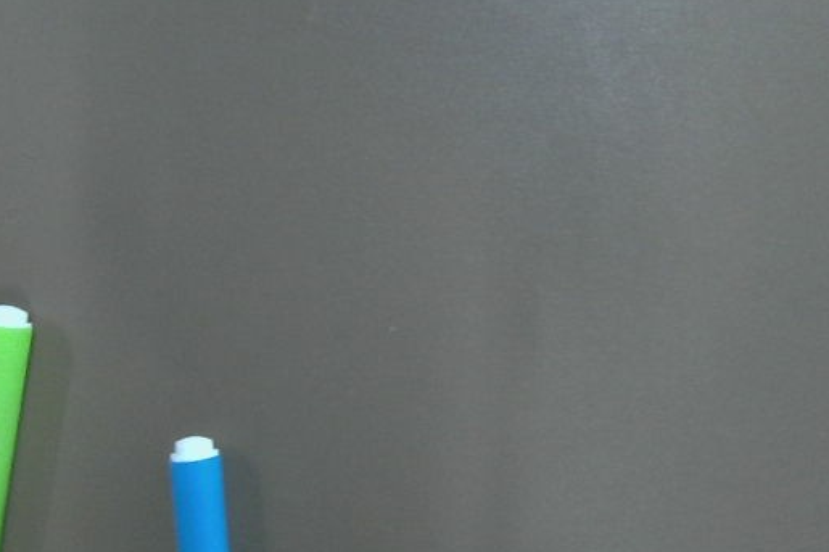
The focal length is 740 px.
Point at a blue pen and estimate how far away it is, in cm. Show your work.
Position in the image: (198, 488)
Edge pixels: (177, 551), (227, 547)
Apparent size = sqrt((227 - 177)^2 + (551 - 547)^2) = 50 px
Actual size ≈ 1.5 cm
Distance = focal length * actual size / apparent size = 740 * 1.5 / 50 = 22.2 cm
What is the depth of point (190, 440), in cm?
23.8
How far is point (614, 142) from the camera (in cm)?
24.2
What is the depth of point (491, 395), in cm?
24.0
